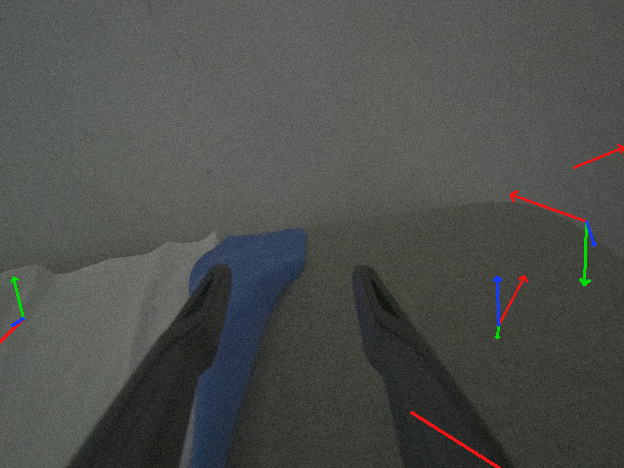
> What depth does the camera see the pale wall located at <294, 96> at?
444 millimeters
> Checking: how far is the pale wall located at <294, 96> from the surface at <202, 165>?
174 millimeters
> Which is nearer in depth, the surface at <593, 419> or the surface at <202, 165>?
the surface at <593, 419>
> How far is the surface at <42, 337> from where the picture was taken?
272 millimeters
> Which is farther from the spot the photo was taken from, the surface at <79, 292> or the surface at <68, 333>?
the surface at <79, 292>
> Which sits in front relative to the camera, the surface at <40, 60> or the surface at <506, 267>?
the surface at <506, 267>
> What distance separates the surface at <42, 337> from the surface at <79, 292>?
63 millimeters
